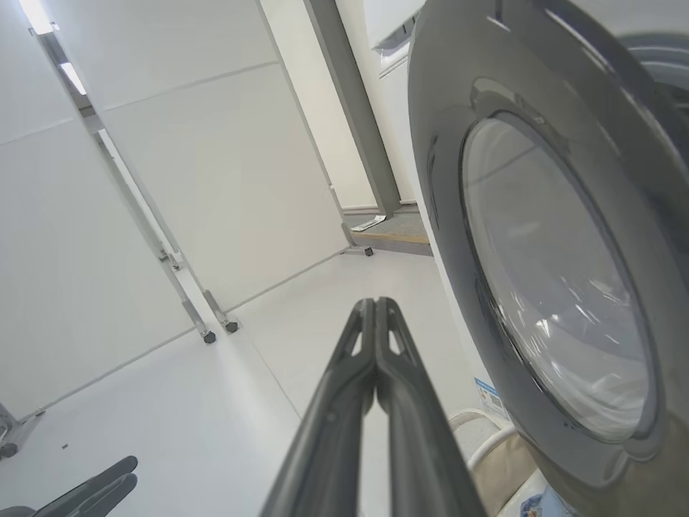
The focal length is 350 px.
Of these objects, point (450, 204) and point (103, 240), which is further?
point (103, 240)

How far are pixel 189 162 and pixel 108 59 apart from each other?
49.5 cm

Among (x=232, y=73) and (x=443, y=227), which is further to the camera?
(x=232, y=73)

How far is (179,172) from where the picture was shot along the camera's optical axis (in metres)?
1.697

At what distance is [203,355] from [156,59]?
52.21 inches

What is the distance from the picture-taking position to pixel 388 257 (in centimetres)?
213.4

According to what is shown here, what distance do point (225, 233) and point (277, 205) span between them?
12.04 inches

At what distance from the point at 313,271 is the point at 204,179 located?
2.894 ft

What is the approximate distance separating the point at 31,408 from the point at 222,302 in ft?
2.847

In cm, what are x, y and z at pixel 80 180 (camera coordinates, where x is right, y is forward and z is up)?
(-108.8, 152.6, 32.1)

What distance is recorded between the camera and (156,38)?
61.69 inches

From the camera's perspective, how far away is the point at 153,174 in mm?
1646

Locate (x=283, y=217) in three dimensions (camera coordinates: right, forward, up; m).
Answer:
(-0.334, 1.989, 0.226)

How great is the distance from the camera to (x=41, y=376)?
1.560 m

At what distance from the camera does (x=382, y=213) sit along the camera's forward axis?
2314 mm

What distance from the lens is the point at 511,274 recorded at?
47.9 centimetres

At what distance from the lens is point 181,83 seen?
1.640 m

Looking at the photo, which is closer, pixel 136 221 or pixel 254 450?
pixel 254 450

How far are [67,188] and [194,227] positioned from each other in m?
0.502

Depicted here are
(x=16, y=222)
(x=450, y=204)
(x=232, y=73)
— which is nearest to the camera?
(x=450, y=204)

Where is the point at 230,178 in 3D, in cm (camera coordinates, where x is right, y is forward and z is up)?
(-56.7, 182.0, 39.9)

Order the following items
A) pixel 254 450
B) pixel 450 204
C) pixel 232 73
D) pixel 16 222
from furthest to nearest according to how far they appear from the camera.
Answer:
pixel 232 73, pixel 16 222, pixel 254 450, pixel 450 204

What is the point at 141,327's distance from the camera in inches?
67.81
